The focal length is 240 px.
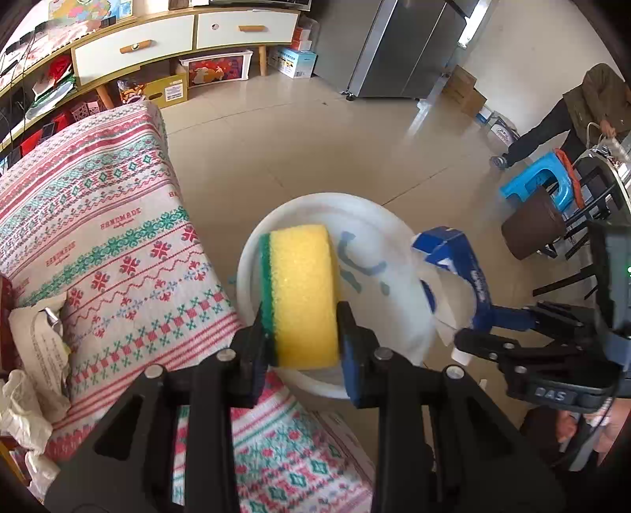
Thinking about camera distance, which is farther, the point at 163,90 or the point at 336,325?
the point at 163,90

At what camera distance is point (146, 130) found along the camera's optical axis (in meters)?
0.22

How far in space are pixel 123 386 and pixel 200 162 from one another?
25.25 inches

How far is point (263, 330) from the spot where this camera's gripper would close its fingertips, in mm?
41

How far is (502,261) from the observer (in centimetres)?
75.4

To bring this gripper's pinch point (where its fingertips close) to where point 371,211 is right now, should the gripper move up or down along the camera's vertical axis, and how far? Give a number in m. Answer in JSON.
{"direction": "up", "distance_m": 0.073}

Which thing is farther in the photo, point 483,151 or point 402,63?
point 483,151

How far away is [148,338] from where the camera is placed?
12.8 cm

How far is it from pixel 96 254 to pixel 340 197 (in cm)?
23.1

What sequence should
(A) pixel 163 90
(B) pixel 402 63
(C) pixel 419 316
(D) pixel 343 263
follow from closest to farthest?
(C) pixel 419 316 < (D) pixel 343 263 < (A) pixel 163 90 < (B) pixel 402 63

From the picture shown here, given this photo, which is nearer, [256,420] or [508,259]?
[256,420]

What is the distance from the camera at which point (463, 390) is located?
0.171 ft

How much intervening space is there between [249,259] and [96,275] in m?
0.13

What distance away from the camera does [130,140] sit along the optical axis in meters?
0.21

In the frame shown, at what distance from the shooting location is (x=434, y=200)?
0.79 m

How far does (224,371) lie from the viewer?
0.07 m

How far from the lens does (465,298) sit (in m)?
0.15

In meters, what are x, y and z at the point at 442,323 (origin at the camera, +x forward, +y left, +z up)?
(0.154, -0.103, -0.056)

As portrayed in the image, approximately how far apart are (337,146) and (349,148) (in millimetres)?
45

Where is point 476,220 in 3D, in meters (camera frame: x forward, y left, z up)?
(0.817, -0.710, 0.118)

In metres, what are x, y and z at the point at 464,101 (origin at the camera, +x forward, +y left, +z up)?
(1.632, -1.539, 1.420)

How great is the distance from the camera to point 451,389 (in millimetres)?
54

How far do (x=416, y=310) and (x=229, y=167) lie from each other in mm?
597

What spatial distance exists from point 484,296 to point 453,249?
50 mm

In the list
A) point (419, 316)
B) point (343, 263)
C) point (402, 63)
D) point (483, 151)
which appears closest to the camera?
point (419, 316)

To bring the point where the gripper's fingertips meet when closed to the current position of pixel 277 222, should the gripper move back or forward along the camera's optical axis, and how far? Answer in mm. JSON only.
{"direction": "forward", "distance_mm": 82}

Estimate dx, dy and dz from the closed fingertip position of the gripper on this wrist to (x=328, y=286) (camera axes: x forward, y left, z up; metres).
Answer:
(-0.025, -0.011, 0.018)
